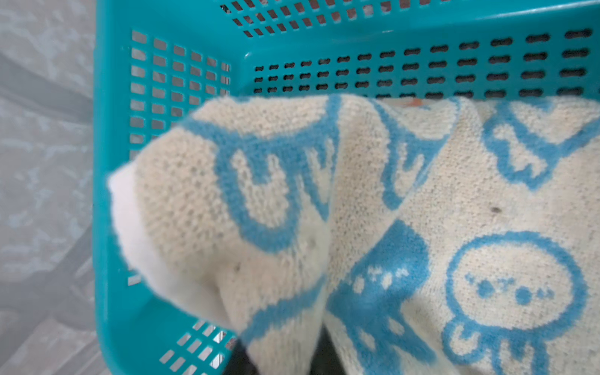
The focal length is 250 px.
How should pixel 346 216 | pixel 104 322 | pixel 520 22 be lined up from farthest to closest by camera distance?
pixel 104 322, pixel 520 22, pixel 346 216

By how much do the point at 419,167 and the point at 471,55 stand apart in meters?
0.095

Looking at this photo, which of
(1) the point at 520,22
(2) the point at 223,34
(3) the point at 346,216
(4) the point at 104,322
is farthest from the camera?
(2) the point at 223,34

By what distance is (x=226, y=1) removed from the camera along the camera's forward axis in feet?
0.542

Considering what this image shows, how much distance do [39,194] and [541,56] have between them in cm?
32.9

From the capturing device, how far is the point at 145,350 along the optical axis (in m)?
0.169

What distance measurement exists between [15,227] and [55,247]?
0.029 m

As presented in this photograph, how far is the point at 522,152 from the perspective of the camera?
0.112m

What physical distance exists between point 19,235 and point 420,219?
25.3cm

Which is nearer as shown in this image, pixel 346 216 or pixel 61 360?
pixel 346 216

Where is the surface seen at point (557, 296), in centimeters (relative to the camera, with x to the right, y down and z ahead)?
(10.6, 4.1, 11.4)

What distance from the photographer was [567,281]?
112mm

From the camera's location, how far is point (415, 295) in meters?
0.127

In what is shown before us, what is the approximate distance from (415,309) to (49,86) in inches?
10.45

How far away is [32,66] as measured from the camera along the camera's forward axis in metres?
0.156

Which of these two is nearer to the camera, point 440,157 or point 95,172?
point 440,157

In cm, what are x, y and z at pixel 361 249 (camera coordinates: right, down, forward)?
(2.7, 2.6, 11.8)

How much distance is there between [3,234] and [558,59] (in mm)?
347

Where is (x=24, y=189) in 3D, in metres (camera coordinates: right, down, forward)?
(-0.190, 0.001, 0.163)

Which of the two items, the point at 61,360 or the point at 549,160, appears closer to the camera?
the point at 549,160

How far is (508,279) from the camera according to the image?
0.389 feet

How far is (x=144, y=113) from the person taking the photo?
0.548 ft

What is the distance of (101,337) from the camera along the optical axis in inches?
6.66
